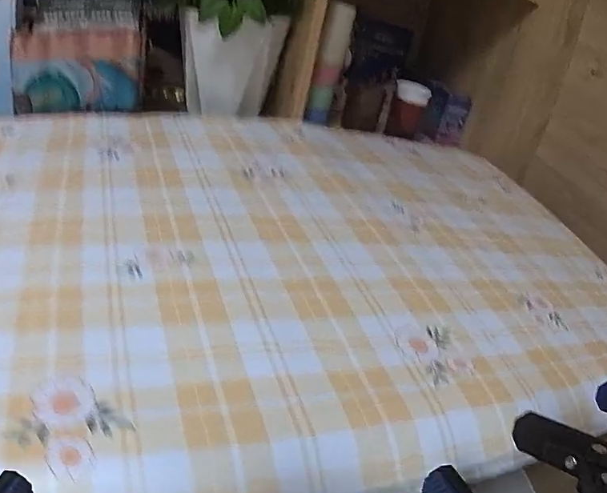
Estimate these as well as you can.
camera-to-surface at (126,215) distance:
0.438m
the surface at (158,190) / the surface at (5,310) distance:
0.222m
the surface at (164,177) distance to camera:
0.518m
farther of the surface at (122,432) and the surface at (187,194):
The surface at (187,194)
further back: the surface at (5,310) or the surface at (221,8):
The surface at (221,8)
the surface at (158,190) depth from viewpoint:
0.489m
